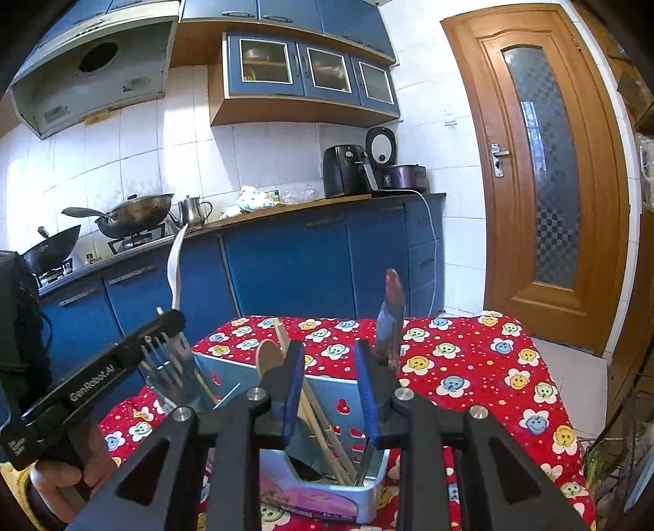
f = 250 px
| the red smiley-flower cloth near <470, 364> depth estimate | 11 inches |
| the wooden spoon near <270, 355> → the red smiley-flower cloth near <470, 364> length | 10 inches |
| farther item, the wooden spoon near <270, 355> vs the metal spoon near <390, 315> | the wooden spoon |
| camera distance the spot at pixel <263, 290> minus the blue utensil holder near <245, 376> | 24 inches |
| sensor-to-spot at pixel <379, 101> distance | 46 inches |
